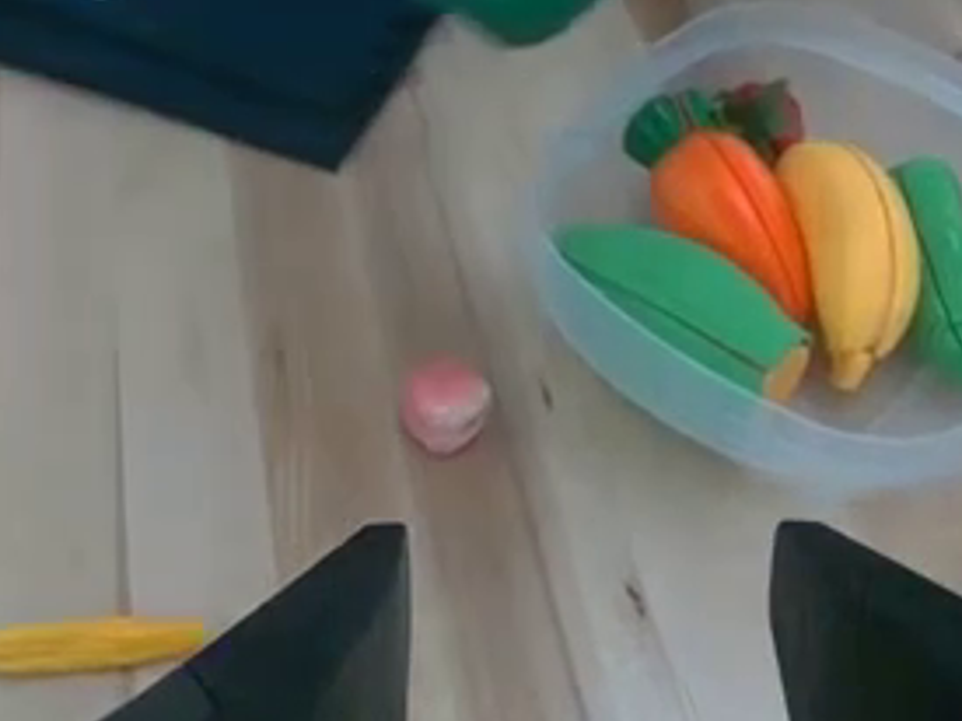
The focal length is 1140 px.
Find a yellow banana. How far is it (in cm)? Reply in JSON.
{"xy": [851, 211], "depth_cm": 36.7}
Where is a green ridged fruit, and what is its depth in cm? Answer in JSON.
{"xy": [666, 278], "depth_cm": 34.3}
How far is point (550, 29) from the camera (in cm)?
25.7
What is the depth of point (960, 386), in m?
0.369
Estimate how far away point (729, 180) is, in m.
0.372
